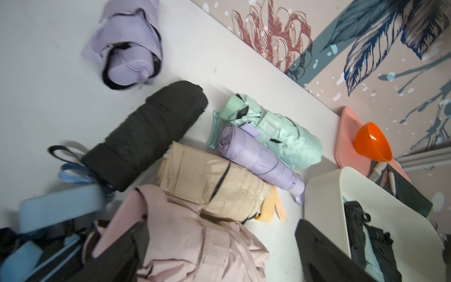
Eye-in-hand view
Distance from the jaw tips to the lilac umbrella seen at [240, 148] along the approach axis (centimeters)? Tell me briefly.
Close to 12.1 centimetres.
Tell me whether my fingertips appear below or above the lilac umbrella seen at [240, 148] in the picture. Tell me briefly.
In the picture, the fingertips are below the lilac umbrella seen at [240, 148].
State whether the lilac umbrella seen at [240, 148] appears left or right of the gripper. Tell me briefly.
I'm going with right.
